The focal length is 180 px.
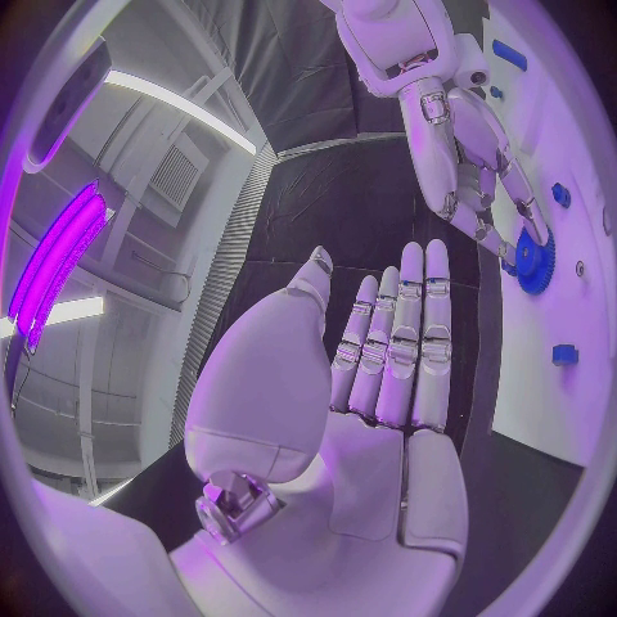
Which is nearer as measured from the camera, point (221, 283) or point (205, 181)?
point (221, 283)

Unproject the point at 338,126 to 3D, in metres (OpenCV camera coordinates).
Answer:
(0.166, -0.888, 0.821)

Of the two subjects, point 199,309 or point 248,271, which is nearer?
point 248,271

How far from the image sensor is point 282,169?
1.06 metres

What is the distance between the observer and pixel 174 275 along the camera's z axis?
4.891 feet

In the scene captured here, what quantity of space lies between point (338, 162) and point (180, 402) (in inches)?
70.17

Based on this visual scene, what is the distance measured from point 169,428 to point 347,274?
5.824ft

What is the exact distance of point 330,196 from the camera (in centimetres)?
82.1

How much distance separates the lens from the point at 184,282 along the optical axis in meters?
1.40

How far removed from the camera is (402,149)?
0.70 meters

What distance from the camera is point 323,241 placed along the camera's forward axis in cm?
79.4

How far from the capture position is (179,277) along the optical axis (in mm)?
1449

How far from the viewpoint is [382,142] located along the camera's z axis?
764 millimetres

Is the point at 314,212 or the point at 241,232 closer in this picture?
the point at 314,212

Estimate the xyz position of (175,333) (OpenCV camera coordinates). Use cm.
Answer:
(-124.1, 16.8, 131.1)

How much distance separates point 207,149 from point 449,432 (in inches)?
111.57

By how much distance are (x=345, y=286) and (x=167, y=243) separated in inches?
76.15

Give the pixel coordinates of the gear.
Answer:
(535, 262)
